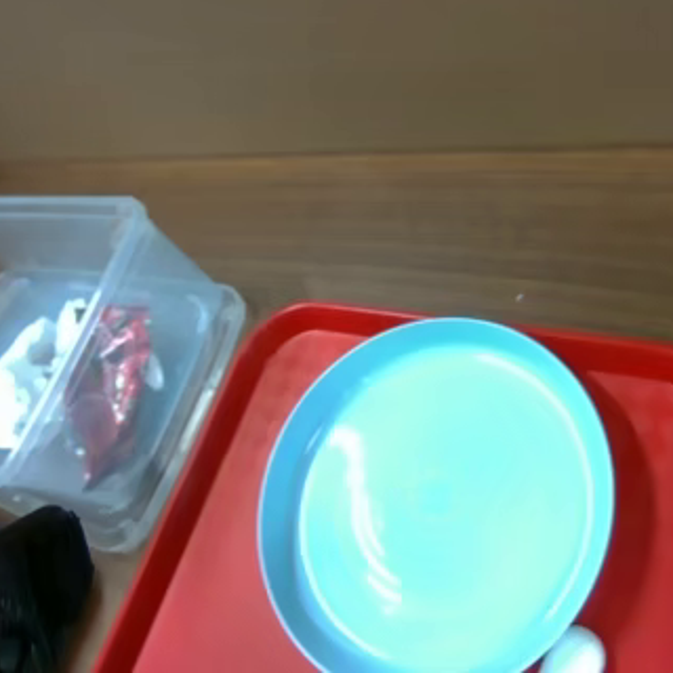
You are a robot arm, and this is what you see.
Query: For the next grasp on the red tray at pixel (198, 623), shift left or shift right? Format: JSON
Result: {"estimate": "left"}
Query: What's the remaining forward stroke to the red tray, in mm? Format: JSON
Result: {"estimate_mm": 189}
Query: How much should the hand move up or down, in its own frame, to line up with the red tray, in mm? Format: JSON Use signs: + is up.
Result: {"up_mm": -246}
